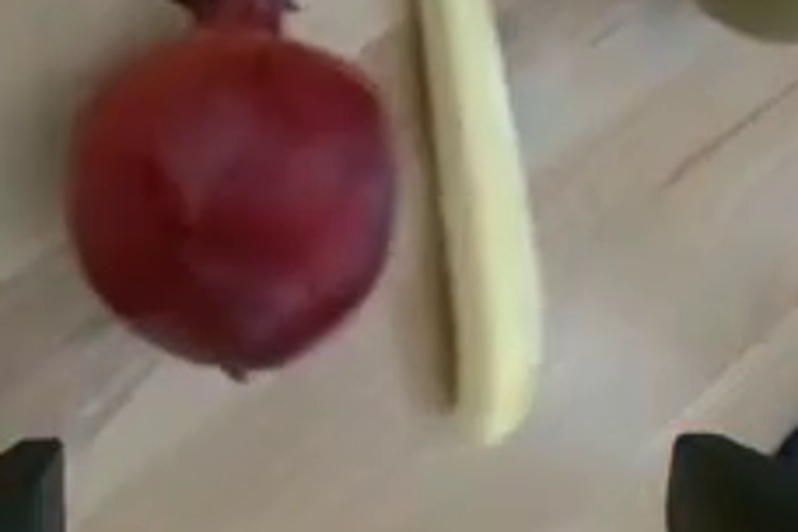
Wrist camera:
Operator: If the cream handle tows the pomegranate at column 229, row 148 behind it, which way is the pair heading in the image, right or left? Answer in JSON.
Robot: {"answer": "right"}
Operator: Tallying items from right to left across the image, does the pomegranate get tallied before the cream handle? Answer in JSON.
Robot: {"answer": "no"}
